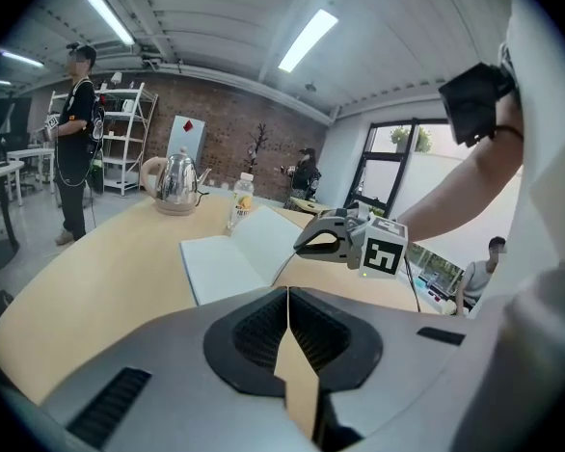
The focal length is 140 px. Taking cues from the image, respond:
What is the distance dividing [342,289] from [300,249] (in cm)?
18.1

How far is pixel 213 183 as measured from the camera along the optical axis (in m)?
2.746

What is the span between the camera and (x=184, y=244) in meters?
0.317

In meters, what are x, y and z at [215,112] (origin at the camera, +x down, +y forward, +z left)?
(-2.195, 2.215, 1.309)

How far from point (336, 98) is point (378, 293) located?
3.306 meters

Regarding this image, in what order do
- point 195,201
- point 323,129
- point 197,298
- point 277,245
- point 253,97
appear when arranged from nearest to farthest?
point 197,298, point 277,245, point 195,201, point 253,97, point 323,129

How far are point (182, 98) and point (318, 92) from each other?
2.634m

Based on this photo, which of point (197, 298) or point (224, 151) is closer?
point (197, 298)

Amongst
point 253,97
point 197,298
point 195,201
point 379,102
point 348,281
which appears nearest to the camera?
point 197,298

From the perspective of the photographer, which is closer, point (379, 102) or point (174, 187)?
point (174, 187)

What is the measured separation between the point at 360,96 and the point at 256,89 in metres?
1.903

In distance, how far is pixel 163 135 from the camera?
2.060 meters

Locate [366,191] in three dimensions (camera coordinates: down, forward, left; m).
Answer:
(-0.604, 2.313, -1.491)

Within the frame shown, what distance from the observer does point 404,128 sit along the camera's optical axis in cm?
160.0

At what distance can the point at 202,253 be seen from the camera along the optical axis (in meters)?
0.304

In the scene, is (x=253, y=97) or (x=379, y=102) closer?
(x=379, y=102)

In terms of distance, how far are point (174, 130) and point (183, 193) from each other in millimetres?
2348

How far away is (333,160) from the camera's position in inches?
109.25

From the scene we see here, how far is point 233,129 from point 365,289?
10.439ft

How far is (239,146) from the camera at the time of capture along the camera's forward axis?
261.4cm

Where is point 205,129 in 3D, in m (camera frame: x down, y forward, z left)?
(-1.703, 2.107, 1.370)

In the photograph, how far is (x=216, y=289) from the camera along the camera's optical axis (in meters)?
0.230

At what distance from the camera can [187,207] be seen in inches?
18.26
